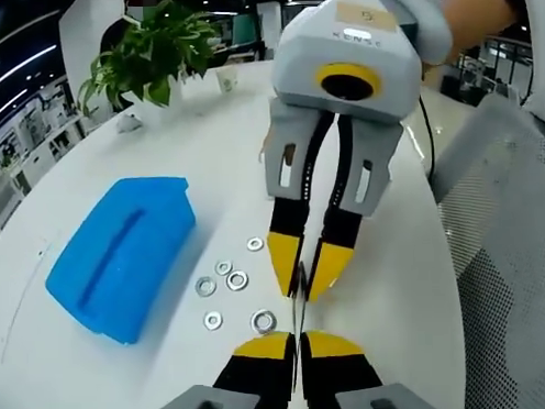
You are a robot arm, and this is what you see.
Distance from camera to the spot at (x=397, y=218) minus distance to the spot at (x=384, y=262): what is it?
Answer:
~3.6 cm
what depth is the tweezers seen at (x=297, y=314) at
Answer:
~15.9 cm
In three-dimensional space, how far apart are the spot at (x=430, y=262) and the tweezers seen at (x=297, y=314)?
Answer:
~13.2 cm
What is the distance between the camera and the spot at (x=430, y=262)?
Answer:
~17.3 cm
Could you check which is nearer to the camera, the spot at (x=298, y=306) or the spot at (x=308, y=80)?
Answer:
the spot at (x=308, y=80)
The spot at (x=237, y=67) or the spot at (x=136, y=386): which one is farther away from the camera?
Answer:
the spot at (x=237, y=67)
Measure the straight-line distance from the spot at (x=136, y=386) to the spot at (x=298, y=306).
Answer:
~15.6 cm
